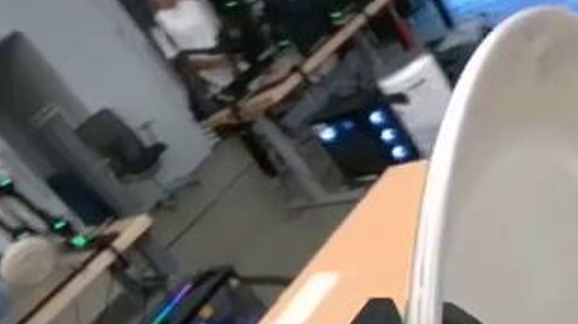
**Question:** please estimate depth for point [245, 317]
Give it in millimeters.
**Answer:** 2211

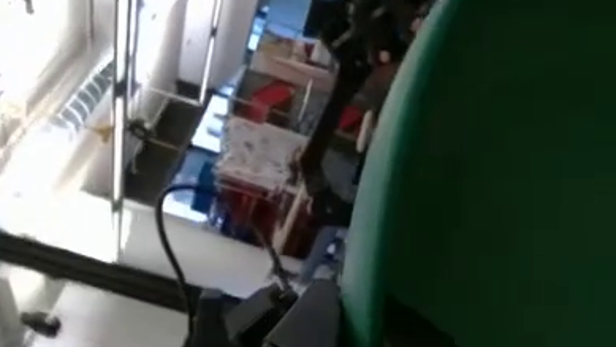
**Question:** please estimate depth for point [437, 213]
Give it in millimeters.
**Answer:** 137

